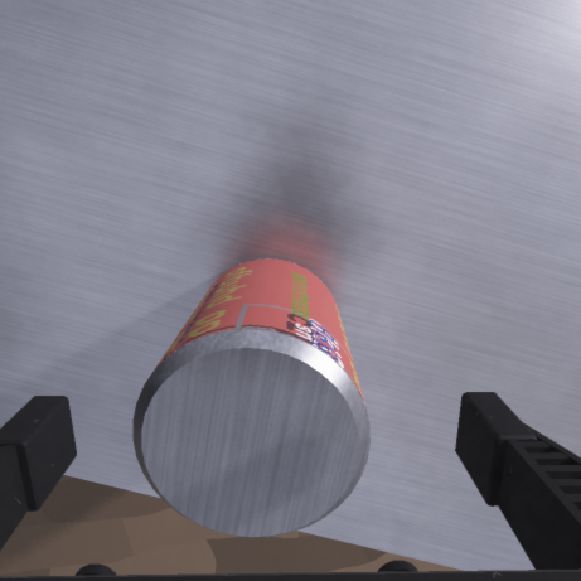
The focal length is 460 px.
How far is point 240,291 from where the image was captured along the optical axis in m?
0.175

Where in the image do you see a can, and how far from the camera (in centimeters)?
[255,406], 13.6 centimeters

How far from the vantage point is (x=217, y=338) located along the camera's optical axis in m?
0.133

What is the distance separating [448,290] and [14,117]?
0.226 meters

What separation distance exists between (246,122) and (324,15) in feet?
0.185

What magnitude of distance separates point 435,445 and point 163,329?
16.6 cm

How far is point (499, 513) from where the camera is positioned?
0.276 metres

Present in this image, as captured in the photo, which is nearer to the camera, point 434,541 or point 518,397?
point 518,397

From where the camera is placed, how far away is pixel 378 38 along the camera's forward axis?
20.9cm

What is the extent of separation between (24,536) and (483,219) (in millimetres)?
325

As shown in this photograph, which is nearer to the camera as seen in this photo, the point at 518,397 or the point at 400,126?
the point at 400,126

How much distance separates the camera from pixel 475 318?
24.3 centimetres

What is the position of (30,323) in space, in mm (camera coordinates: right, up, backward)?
(-138, -17, -247)

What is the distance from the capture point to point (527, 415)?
25.8cm

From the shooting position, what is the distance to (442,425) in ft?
0.854

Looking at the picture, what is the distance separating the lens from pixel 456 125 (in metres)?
0.218

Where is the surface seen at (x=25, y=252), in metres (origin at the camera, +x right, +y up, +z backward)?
(-0.135, 0.019, -0.237)
